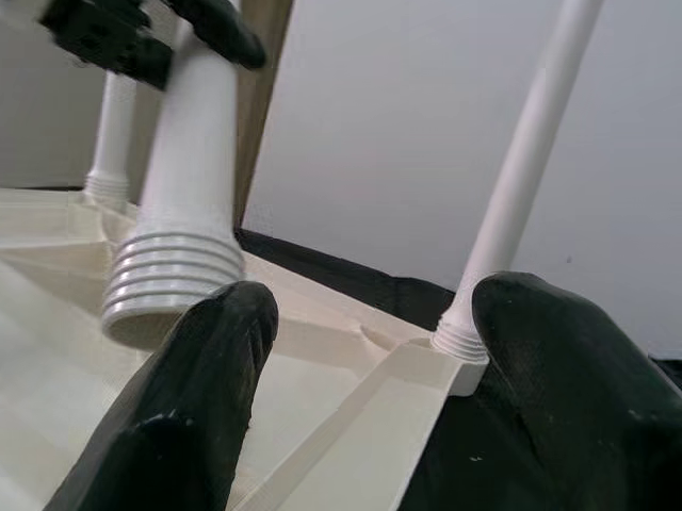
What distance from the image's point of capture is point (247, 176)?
73.8 cm

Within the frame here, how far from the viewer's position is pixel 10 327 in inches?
9.03

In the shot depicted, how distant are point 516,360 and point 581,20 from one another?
1.196 ft

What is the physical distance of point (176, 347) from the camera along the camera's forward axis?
0.067 metres

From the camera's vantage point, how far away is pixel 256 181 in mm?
758

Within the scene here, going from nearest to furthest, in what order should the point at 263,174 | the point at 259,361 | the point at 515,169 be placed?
the point at 259,361 → the point at 515,169 → the point at 263,174

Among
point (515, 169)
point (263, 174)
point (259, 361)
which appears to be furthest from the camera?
point (263, 174)

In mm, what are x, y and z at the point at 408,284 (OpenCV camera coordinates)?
(112, 59, 692)

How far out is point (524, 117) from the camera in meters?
0.352

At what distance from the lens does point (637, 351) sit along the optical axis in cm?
6.3

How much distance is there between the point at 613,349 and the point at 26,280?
32.4 cm

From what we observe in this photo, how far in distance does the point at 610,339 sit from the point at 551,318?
0.036 feet

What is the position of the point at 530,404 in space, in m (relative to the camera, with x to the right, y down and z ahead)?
(0.034, 0.028, 0.075)

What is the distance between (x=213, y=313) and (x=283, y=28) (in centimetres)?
78.1

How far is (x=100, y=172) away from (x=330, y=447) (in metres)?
0.470

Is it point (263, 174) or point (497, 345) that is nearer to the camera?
point (497, 345)

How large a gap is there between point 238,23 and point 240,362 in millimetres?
203

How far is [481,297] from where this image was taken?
0.096 m

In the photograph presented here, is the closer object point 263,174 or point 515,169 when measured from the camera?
point 515,169

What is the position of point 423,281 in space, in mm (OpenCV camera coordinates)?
(136, 54, 692)

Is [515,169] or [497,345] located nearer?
[497,345]

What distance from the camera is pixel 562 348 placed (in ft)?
0.226

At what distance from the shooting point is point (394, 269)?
704mm
